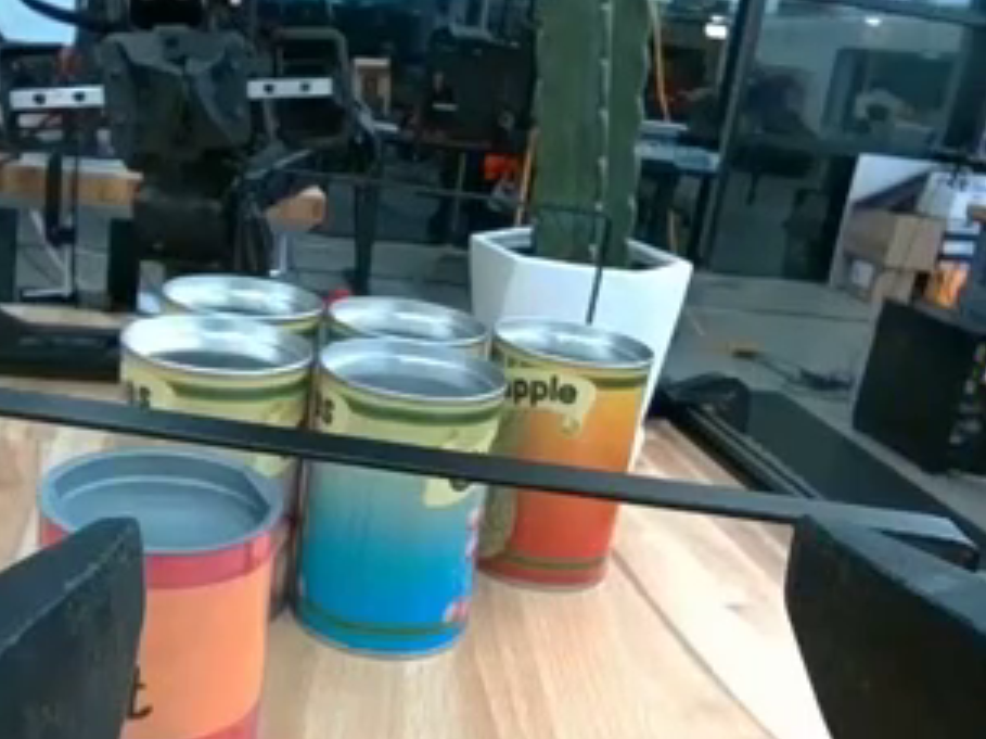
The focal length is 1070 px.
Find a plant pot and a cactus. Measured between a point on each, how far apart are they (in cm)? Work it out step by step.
Plant pot: pixel (525, 288), depth ≈ 64.0 cm
Cactus: pixel (600, 4), depth ≈ 60.6 cm
Gap across the image ≈ 16.3 cm
Depth gap = 64.0 - 60.6 = 3.4 cm
Distance = sqrt(gap across the image^2 + depth gap^2) = sqrt(16.3^2 + 3.4^2) = 16.7 cm
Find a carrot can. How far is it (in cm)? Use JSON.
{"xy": [577, 369], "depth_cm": 42.2}
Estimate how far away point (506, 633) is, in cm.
47.1
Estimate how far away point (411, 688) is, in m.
0.412
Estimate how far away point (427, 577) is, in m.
0.376
